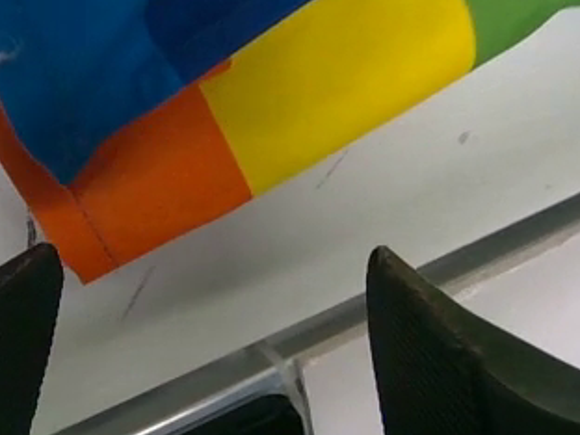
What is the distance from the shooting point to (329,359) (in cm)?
25.4

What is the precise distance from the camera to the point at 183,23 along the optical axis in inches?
5.99

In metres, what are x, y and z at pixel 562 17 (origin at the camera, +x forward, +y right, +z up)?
(0.233, 0.086, 0.063)

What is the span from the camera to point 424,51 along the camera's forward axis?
0.602 feet

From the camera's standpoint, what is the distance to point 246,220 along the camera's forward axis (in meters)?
0.22

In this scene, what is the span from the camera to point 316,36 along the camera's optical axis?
0.557 feet

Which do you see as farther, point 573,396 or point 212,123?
point 212,123

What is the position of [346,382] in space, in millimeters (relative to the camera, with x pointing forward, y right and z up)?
(262, 19, -57)

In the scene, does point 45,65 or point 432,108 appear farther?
point 432,108

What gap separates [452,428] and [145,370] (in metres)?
0.15

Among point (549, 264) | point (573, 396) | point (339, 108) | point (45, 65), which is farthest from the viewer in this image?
point (549, 264)

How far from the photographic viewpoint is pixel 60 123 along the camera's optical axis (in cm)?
15.3

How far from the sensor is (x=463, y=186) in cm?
25.1

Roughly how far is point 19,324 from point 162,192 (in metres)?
0.06

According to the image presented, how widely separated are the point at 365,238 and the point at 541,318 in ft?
0.32

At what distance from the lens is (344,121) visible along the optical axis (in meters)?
0.18

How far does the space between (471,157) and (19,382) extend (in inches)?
6.69

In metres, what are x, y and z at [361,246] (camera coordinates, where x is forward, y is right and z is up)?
(0.243, 0.023, -0.009)

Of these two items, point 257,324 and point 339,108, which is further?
point 257,324

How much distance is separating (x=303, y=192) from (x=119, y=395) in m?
0.09

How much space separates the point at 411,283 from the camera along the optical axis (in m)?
0.12

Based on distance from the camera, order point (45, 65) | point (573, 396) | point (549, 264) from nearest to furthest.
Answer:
1. point (573, 396)
2. point (45, 65)
3. point (549, 264)

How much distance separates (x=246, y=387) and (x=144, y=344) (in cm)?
4.3
